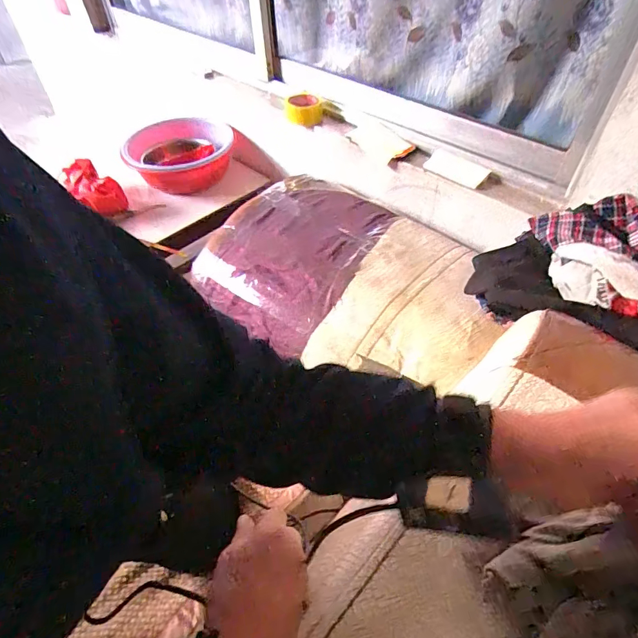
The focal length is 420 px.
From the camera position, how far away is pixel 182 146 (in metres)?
1.38

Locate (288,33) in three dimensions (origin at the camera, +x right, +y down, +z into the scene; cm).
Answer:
(-9.6, -88.9, 128.5)

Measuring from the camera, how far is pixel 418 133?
1.02 metres

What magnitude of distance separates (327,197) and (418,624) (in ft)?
2.88

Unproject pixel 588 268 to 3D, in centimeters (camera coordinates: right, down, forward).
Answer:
(40.3, -7.7, 62.1)

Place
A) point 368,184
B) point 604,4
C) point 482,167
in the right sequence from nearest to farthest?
point 604,4
point 482,167
point 368,184

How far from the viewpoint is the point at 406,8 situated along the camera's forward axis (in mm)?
914

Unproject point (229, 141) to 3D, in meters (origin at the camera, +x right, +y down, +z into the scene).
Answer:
(-0.290, -0.582, 1.360)

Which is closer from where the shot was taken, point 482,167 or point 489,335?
point 489,335

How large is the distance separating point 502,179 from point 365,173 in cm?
41.8

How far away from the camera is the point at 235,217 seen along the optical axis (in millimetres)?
1034

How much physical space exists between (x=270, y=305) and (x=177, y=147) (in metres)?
0.80

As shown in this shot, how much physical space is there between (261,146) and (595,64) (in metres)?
0.90

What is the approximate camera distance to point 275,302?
35.74 inches

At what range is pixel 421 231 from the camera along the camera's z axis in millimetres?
959

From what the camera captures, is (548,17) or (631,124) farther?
(548,17)

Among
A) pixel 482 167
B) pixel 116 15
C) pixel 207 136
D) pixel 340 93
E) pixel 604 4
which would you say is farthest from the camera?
pixel 116 15

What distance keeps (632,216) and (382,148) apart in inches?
24.09

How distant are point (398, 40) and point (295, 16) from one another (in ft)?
1.38

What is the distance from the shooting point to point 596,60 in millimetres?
755

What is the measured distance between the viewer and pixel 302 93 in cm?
116.9

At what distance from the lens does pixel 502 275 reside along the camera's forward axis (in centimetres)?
72.3

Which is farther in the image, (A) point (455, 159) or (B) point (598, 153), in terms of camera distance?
(A) point (455, 159)
